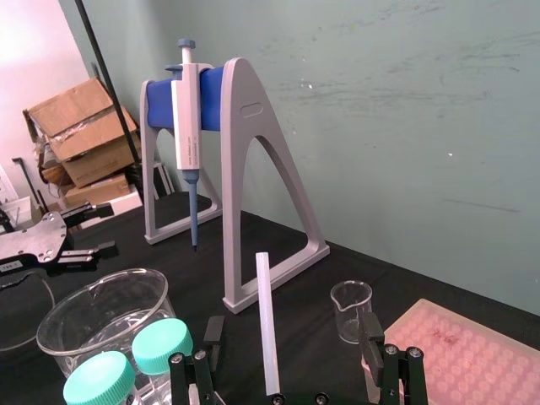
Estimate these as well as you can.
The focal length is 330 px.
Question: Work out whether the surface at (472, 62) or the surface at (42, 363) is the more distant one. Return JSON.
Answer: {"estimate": "surface at (472, 62)"}

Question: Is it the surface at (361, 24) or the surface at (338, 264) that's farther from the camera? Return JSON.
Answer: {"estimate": "surface at (361, 24)"}

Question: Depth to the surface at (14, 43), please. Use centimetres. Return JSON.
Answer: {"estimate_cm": 202.2}

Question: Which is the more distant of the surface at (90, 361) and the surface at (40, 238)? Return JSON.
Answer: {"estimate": "surface at (40, 238)"}

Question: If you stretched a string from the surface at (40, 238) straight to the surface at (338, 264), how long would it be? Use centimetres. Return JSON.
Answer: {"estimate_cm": 36.3}

